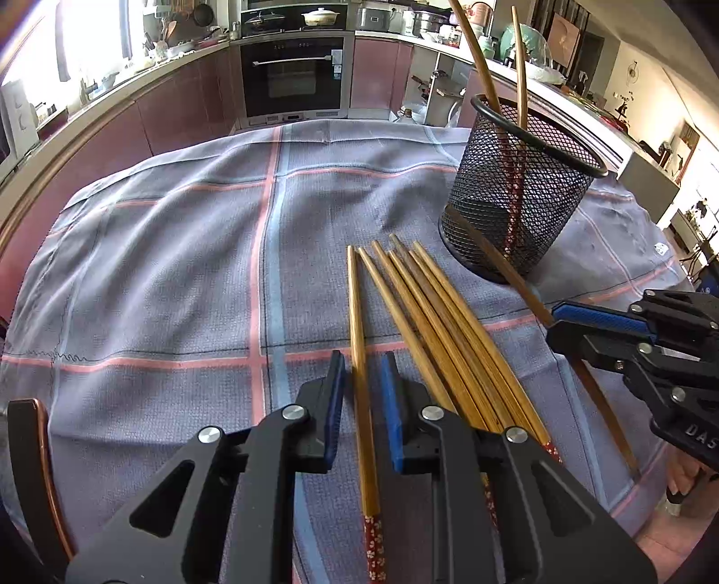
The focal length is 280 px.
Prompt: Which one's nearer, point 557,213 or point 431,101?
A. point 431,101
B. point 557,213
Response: B. point 557,213

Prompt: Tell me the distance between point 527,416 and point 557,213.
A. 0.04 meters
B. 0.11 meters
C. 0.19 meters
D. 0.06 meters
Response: B. 0.11 meters

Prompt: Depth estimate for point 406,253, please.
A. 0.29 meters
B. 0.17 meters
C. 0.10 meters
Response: B. 0.17 meters

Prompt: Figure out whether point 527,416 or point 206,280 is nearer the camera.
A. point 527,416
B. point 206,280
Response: A. point 527,416

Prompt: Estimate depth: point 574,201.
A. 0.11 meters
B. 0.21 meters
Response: A. 0.11 meters

